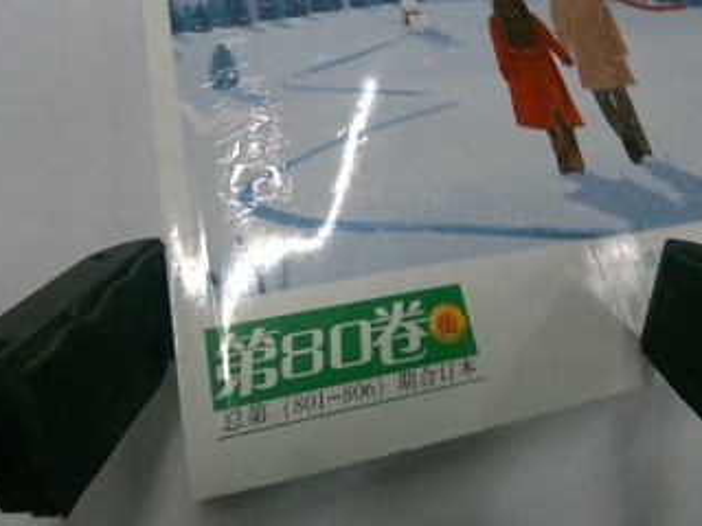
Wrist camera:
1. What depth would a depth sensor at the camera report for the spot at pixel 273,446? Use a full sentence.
Relative to the camera, the spot at pixel 273,446 sits at a depth of 3.4 inches.
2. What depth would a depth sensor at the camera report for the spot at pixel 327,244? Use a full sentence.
Relative to the camera, the spot at pixel 327,244 sits at a depth of 3.8 inches.
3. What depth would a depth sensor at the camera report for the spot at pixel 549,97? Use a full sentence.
Relative to the camera, the spot at pixel 549,97 sits at a depth of 5.1 inches.
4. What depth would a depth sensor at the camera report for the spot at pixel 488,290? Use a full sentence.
Relative to the camera, the spot at pixel 488,290 sits at a depth of 3.8 inches.
